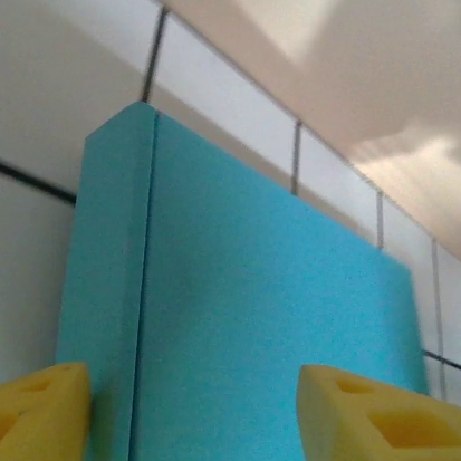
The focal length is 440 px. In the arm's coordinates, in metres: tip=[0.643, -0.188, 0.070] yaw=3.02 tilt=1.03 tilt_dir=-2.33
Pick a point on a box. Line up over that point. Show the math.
Box: at (256, 289)
Where the gripper would land: (167, 384)
Gap right in the image ≈ 0.036 m
Gap up in the image ≈ 0.026 m
Image right, in the arm's axes = (cos(yaw), sin(yaw)) = (cos(3.02), sin(3.02)) = (-0.993, 0.121)
Image up, in the arm's axes = (-sin(yaw), cos(yaw)) = (-0.121, -0.993)
Move = gap right · image right + gap up · image up = 0.036 · (-0.993, 0.121) + 0.026 · (-0.121, -0.993) = (-0.039, -0.021) m
Goal = tip + move = (0.643, -0.188) + (-0.039, -0.021) = (0.604, -0.209) m
Length of the move = √((-0.039)² + (-0.021)²) = 0.044 m
Already lined up (within 0.02 m)? 0.044 ≥ 0.02, so no
